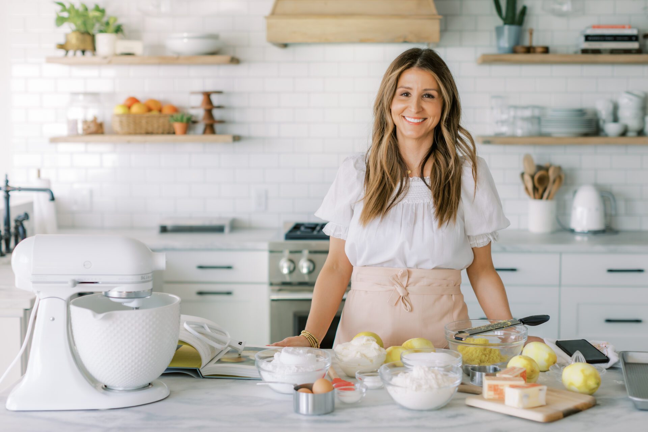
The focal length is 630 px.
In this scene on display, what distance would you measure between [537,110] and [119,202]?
110 inches

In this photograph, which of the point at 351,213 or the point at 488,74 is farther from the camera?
the point at 488,74

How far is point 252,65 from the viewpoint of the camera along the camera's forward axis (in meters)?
4.05

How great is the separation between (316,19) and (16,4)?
2.04 m

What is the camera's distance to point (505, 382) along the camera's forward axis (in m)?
1.31

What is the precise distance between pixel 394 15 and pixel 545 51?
101 centimetres

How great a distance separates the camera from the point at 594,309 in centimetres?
342

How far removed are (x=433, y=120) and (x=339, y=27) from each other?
1.65 metres

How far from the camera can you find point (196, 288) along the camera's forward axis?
11.6 feet

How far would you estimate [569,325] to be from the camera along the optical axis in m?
3.43

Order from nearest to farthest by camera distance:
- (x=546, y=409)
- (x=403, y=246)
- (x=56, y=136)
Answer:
(x=546, y=409)
(x=403, y=246)
(x=56, y=136)

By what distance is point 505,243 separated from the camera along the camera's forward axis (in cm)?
346

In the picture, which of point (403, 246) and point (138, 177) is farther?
point (138, 177)

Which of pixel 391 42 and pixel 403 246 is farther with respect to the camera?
pixel 391 42

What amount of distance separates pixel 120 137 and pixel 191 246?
0.91 metres

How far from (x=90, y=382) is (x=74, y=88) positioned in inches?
125

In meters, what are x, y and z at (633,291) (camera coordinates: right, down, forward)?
(1.68, 0.41, 3.40)

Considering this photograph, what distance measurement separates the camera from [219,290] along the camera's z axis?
354 centimetres

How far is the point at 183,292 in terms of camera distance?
3.54m

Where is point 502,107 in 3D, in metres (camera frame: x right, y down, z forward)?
(1.12, -0.68, 3.92)

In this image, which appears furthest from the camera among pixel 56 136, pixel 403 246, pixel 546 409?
pixel 56 136

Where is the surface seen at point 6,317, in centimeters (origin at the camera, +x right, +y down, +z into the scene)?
(-125, 40, 246)

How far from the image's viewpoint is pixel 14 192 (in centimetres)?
426
